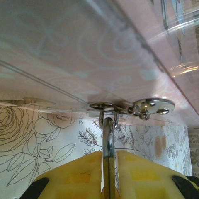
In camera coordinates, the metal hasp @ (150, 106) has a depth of 5.4 cm.
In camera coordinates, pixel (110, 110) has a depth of 7.0 cm.
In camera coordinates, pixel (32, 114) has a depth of 10.2 cm.
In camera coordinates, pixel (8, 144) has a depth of 8.9 cm.
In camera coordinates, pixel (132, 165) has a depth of 7.2 cm.
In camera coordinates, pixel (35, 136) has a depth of 10.2 cm.
